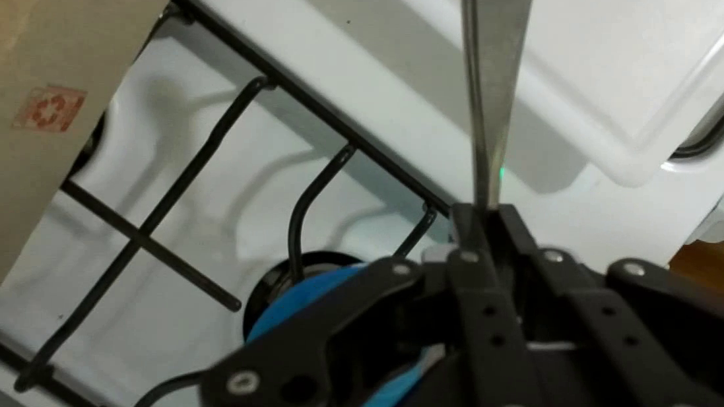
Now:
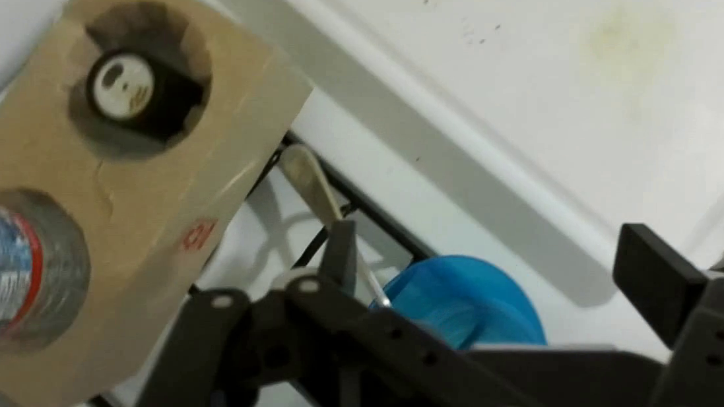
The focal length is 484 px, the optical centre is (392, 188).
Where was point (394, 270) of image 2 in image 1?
[326, 158]
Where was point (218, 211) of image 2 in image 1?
[84, 79]
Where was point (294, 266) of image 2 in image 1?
[204, 159]
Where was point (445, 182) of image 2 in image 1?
[384, 51]
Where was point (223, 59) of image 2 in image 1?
out of view
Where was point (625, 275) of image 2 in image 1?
on the gripper
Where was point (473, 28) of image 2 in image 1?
out of view
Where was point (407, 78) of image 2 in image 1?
out of view
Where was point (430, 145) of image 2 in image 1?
[365, 3]
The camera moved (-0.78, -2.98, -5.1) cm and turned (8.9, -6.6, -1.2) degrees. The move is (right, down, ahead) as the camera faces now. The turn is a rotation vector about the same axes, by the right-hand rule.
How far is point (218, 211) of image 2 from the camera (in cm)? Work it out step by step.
Same point in image 1: (84, 79)
Lens distortion: small
Corrected for the turn = (84, 79) rotated by (-8.9, 6.6, 1.2) degrees = (164, 155)
Shift in y = 155 - 211 = -56 px
Pixels from centre = 155 - 188 = -33 px
Depth = (focal length * move down - pixels from centre * move ahead) / shift = (484 * (-2.98) - (-33) * (-5.1)) / (-56) = (-1442.32 - 168.3) / (-56) = -1610.62 / (-56) = 28.8 cm
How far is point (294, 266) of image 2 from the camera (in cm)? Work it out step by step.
Same point in image 1: (204, 159)
Lens distortion: small
Corrected for the turn = (204, 159) rotated by (-8.9, 6.6, 1.2) degrees = (265, 231)
Shift in y = 231 - 266 = -35 px
Pixels from centre = 231 - 188 = 43 px
Depth = (focal length * move down - pixels from centre * move ahead) / shift = (484 * (-2.98) - 43 * (-5.1)) / (-35) = (-1442.32 - (-219.3)) / (-35) = -1223.02 / (-35) = 34.9 cm
